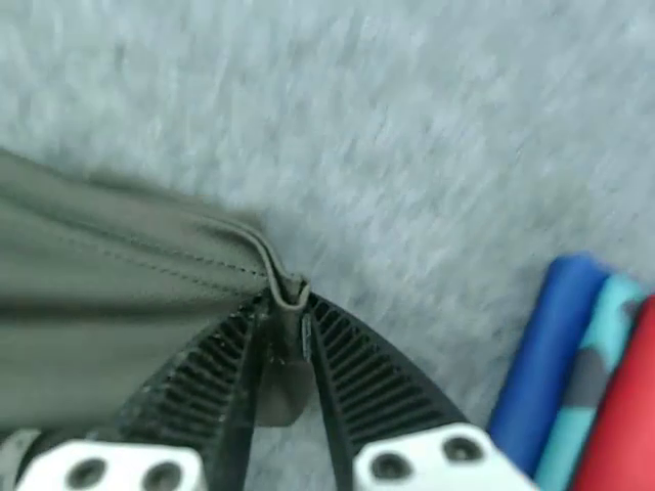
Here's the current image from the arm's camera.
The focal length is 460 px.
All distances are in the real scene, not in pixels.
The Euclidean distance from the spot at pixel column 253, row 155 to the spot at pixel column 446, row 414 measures 9.9 cm.
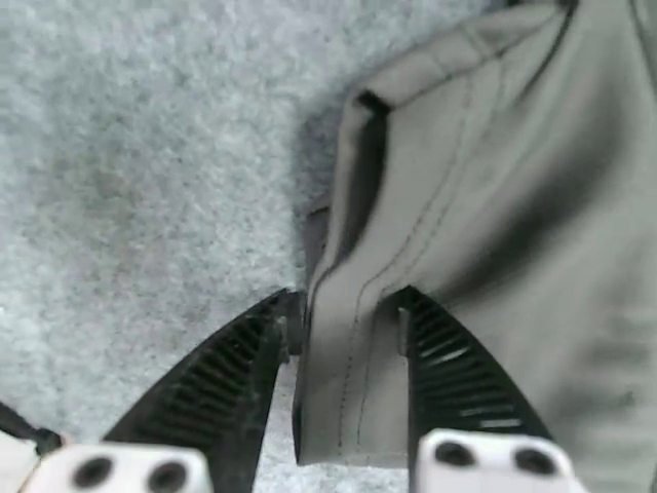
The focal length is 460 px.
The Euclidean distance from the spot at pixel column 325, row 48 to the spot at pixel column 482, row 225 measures 5.3 cm.
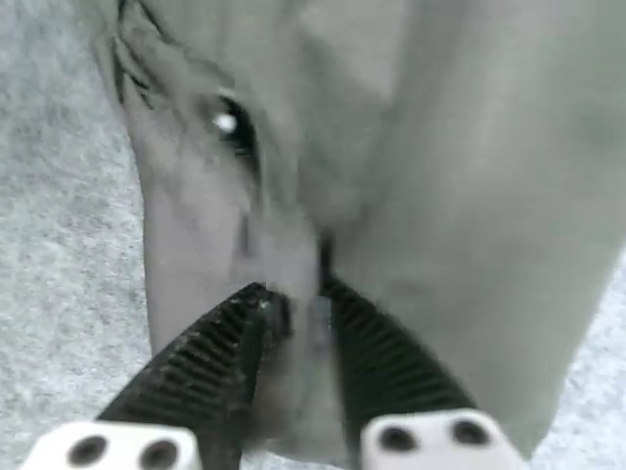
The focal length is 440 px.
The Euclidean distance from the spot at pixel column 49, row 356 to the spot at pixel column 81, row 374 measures 1.4 cm.
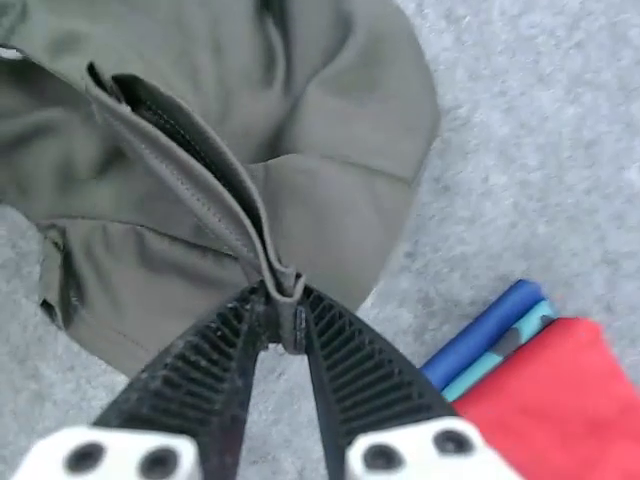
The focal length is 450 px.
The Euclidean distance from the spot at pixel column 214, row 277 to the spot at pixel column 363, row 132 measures 10.7 cm.
